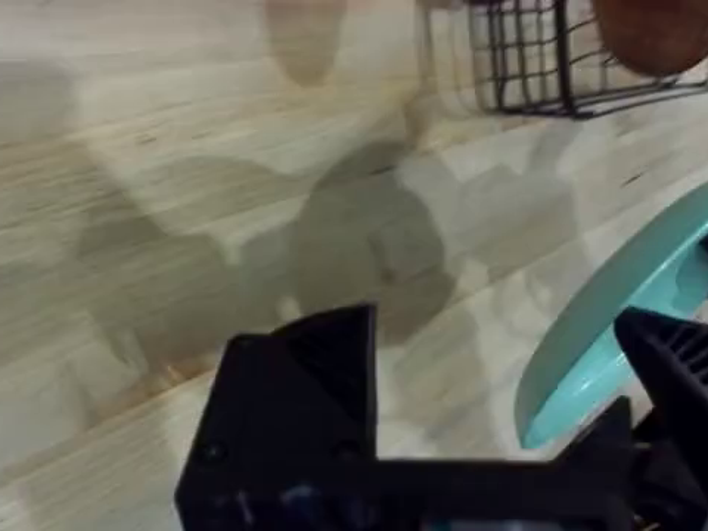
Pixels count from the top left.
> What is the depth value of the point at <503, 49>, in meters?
Looks like 0.492 m.
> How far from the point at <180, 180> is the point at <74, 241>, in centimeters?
About 6.8 cm.
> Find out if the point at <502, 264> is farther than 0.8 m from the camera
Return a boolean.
False
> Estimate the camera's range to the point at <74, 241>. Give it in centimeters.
30.1 cm or so.
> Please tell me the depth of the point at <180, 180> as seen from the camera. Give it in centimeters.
Estimated at 33.1 cm.
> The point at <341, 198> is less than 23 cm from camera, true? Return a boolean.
False
